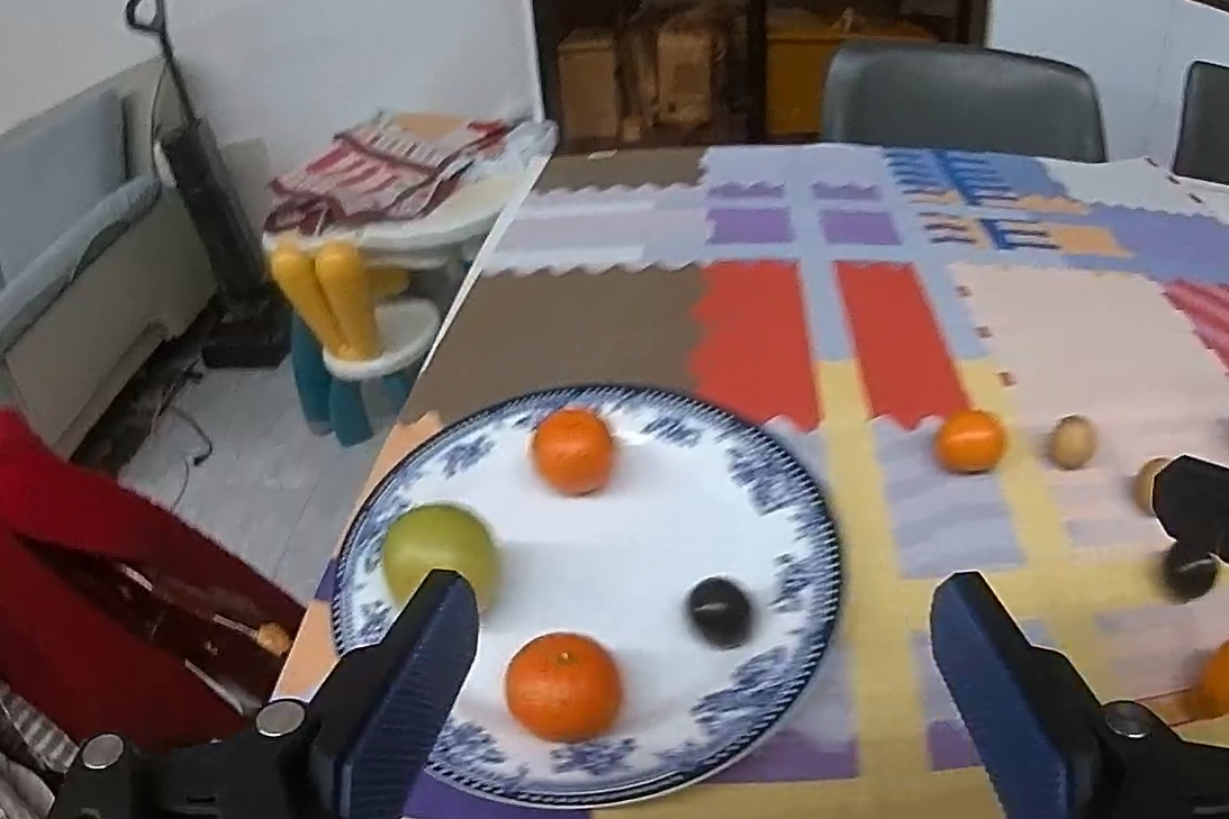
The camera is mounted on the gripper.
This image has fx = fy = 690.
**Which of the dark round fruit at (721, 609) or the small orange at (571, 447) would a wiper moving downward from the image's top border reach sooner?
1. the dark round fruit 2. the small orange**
2.

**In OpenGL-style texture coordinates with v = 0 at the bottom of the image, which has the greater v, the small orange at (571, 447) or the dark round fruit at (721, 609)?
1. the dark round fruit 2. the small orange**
2.

